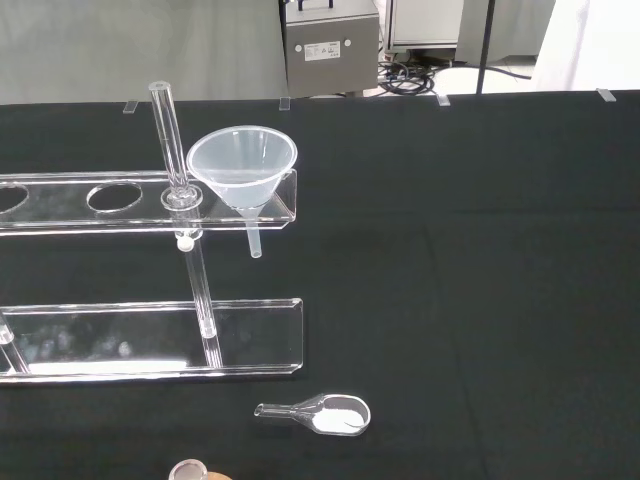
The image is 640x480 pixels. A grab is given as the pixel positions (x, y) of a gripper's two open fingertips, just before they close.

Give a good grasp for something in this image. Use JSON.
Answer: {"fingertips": [[284, 412], [376, 417]]}

